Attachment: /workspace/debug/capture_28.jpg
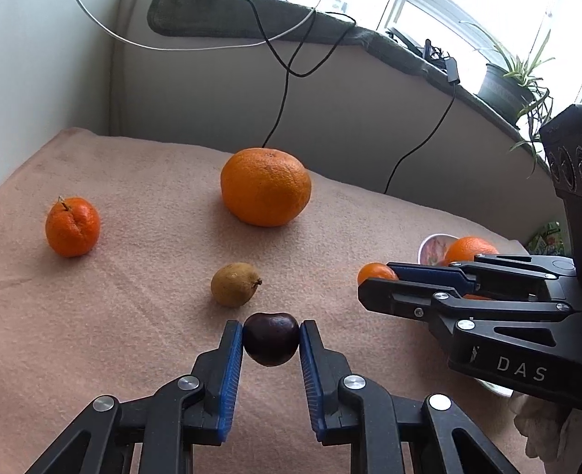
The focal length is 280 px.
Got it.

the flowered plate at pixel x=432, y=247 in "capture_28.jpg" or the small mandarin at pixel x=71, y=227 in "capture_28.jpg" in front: the small mandarin
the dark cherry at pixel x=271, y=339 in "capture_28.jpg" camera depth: 109 mm
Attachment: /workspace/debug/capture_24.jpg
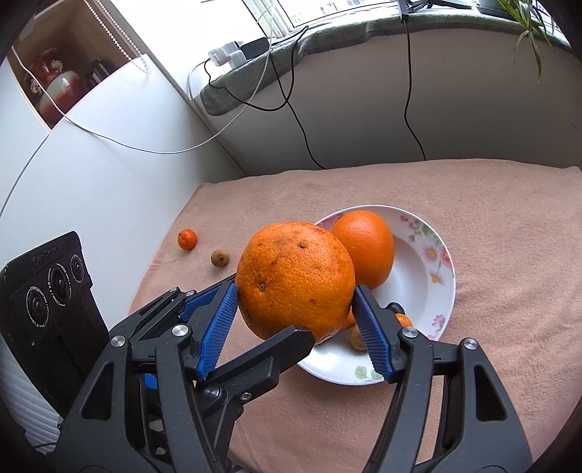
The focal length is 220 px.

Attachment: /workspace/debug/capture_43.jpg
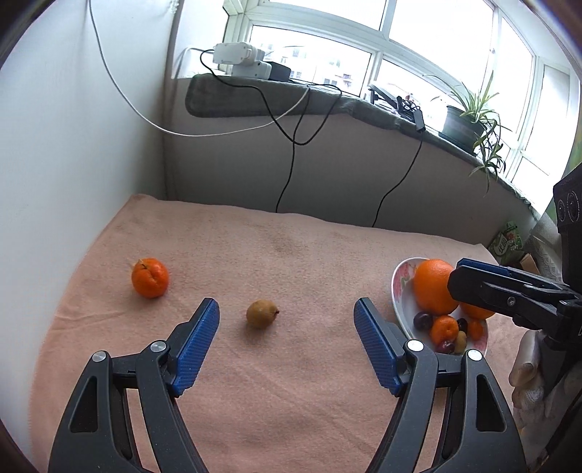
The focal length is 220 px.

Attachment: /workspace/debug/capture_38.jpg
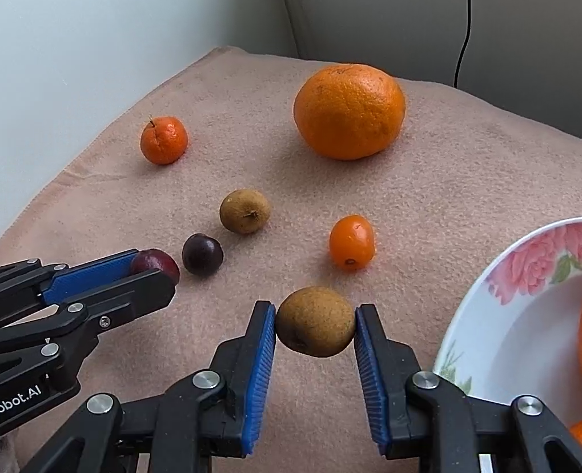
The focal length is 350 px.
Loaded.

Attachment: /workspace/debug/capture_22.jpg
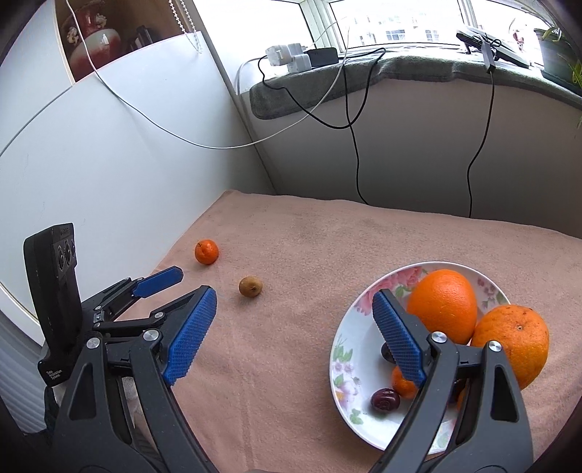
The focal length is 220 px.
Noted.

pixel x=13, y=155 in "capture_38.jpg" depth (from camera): 250 mm
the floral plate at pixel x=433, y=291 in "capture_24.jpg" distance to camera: 160 mm
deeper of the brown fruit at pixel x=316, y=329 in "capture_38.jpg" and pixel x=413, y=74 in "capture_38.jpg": pixel x=413, y=74 in "capture_38.jpg"
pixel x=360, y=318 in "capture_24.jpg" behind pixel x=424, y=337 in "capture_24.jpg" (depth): 32 mm
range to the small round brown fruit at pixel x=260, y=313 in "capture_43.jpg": 190 mm
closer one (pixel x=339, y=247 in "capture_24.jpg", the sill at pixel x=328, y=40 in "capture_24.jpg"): pixel x=339, y=247 in "capture_24.jpg"
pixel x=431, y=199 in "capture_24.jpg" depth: 230 mm
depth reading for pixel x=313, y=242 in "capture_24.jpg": 114 mm
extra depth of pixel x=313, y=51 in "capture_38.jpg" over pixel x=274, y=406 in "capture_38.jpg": 333 mm
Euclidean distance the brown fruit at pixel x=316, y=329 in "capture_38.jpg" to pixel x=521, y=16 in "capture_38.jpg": 357 mm
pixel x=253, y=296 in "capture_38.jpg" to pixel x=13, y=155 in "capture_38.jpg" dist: 274 mm
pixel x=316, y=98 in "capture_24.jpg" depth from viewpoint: 373 mm
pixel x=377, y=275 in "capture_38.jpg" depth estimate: 173 mm
